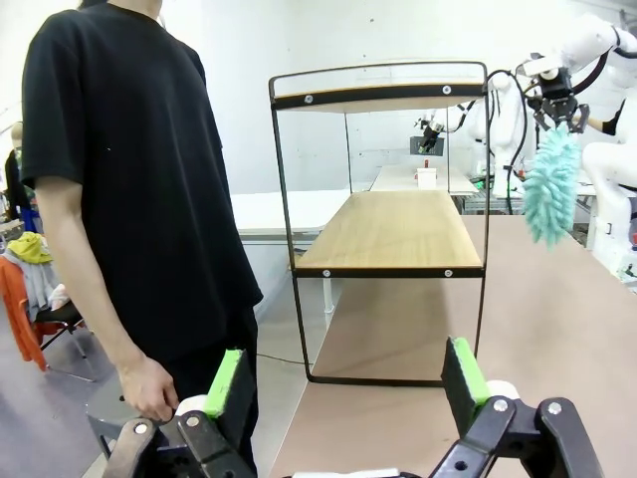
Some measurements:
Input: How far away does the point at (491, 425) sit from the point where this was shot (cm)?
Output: 7.9 centimetres
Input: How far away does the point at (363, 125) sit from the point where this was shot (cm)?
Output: 336.2 centimetres
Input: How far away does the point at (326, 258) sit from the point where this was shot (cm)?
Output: 40.0 centimetres
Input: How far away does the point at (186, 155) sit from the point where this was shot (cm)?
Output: 54.3 centimetres
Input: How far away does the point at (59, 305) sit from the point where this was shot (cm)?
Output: 160.3 centimetres
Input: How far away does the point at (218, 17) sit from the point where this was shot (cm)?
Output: 185.2 centimetres
